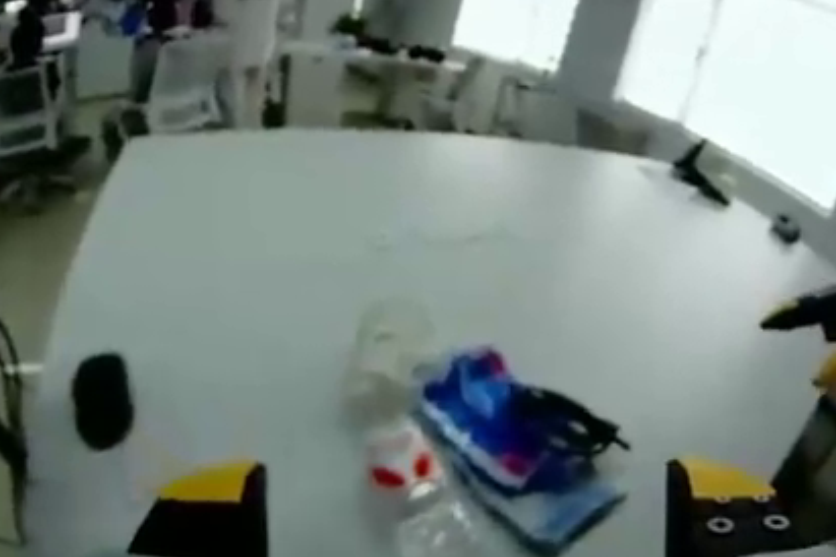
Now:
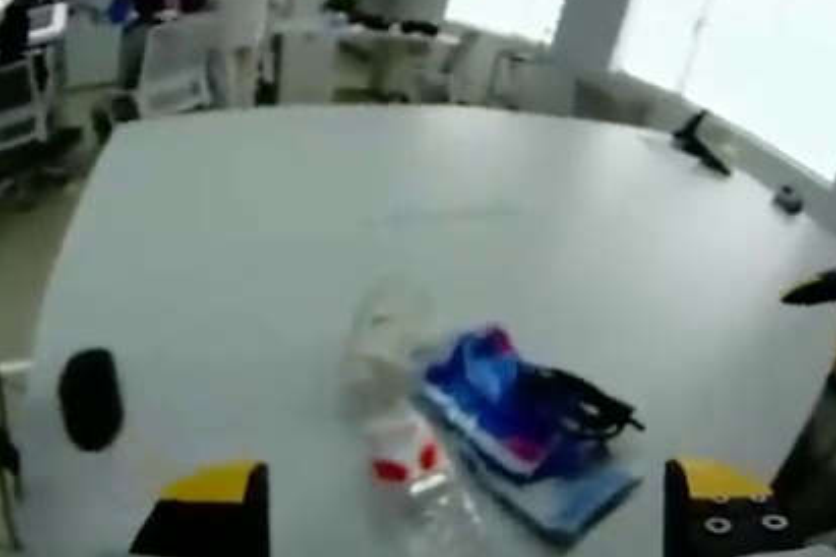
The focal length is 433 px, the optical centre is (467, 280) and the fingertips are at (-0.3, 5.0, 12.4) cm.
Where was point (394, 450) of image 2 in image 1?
[391, 458]
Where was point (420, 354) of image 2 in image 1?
[420, 371]
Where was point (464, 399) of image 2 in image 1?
[459, 416]
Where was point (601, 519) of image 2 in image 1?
[585, 531]
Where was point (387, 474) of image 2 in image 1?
[385, 481]
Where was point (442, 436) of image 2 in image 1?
[437, 448]
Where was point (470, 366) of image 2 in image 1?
[466, 386]
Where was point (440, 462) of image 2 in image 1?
[434, 471]
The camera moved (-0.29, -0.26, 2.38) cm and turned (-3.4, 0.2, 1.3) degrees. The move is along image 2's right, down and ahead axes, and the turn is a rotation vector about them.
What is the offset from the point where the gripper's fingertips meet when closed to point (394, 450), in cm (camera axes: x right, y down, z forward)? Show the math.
Match in image 1: (391, 458)
Lens distortion: too large to triangulate
Estimated depth ≈ 27.0 cm
Right of the camera ≈ -4.9 cm
Down from the camera ≈ 11.3 cm
From the fingertips = (right, down, depth) - fingertips = (-4.9, 11.3, 27.0) - (-0.3, 5.0, 12.4) = (-4.6, 6.3, 14.6) cm
Between the fingers? no
